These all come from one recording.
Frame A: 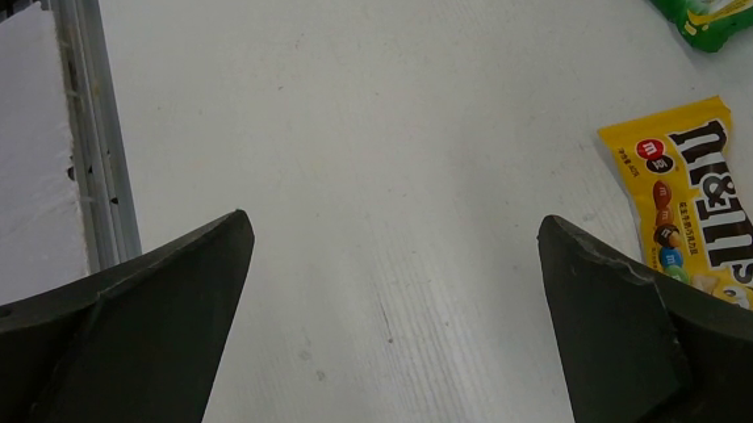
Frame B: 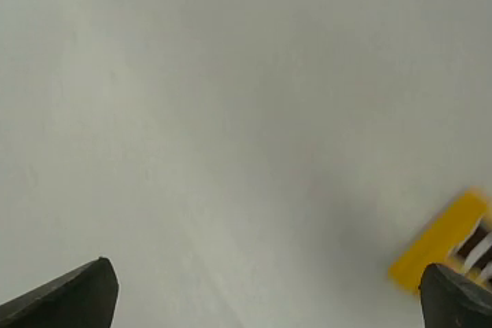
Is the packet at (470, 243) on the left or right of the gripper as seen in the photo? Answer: right
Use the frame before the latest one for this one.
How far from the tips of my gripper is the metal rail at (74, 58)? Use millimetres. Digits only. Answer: 404
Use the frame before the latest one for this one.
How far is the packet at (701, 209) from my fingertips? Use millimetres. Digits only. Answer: 173
